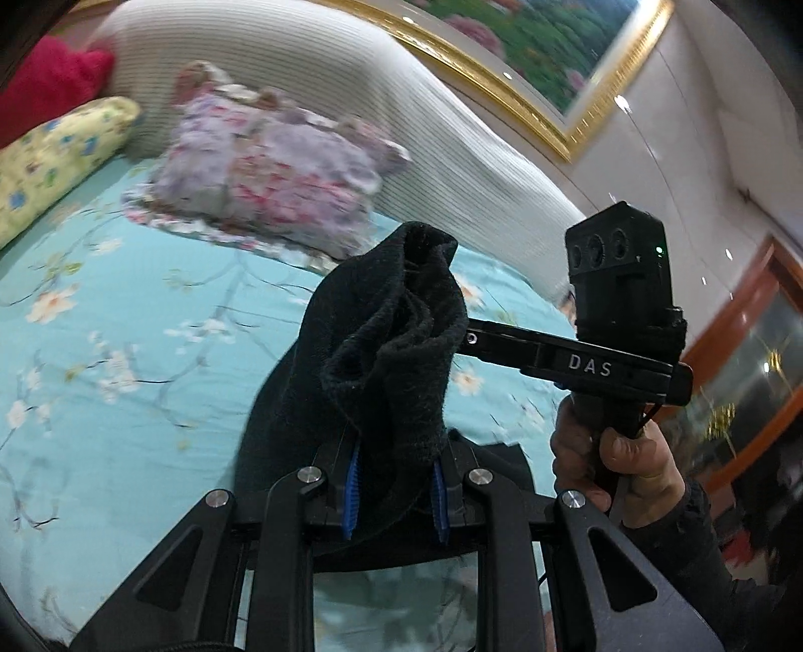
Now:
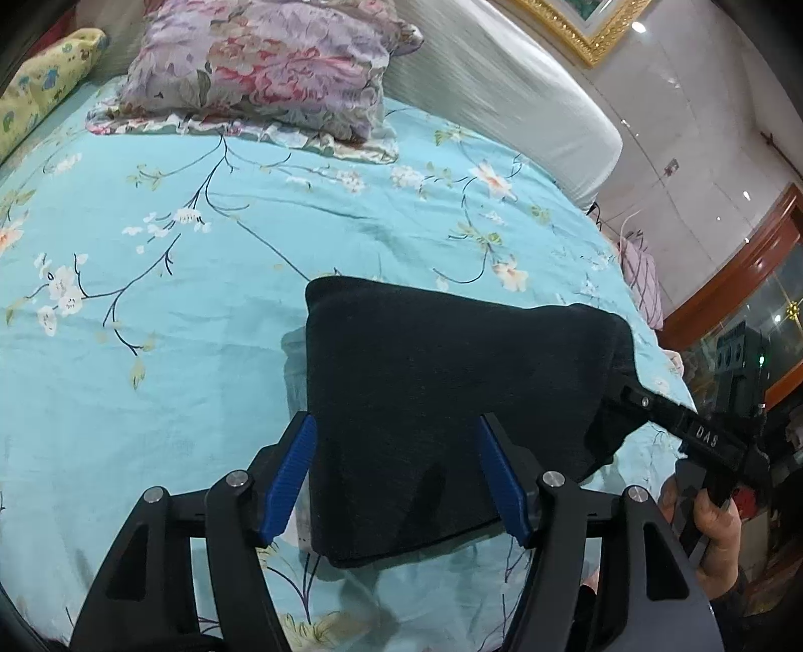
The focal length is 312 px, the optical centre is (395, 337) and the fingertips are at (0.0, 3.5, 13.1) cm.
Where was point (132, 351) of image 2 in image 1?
[179, 428]
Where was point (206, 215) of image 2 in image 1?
[229, 329]
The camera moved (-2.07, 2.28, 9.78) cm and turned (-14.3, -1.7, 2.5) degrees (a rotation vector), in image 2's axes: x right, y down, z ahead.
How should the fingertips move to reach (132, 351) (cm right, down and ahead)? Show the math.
Same point in image 1: (179, 428)
Lens distortion: too large to triangulate
Depth by eye: about 14.0 cm
Right of the camera: about -16.1 cm
Down from the camera: about 0.8 cm
Offset = (right, down, depth) - fingertips = (-16.1, 0.8, 14.0) - (0.0, 3.5, 13.1) = (-16.1, -2.7, 0.9) cm
Would the fingertips close on that exact spot? no
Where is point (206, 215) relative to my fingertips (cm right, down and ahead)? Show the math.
Same point in image 1: (229, 329)
Lens distortion: too large to triangulate
Depth by eye: about 21.2 cm
Right of the camera: about -15.9 cm
Down from the camera: about -10.3 cm
Offset = (right, down, depth) - fingertips = (-15.9, -10.3, 21.2) - (0.0, 3.5, 13.1) = (-15.9, -13.8, 8.1) cm
Would the fingertips close on that exact spot? no
